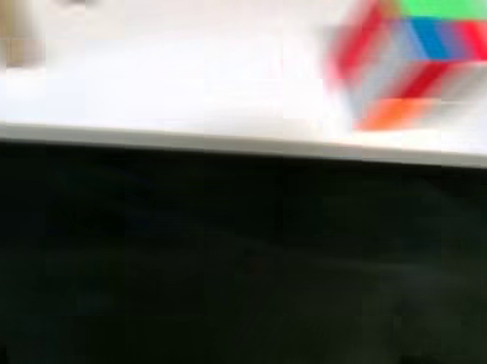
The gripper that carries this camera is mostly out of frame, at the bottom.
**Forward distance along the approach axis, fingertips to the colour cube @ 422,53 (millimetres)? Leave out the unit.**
116

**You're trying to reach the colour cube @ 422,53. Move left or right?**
right

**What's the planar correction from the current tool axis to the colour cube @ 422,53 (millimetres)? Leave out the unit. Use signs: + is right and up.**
(92, 57)

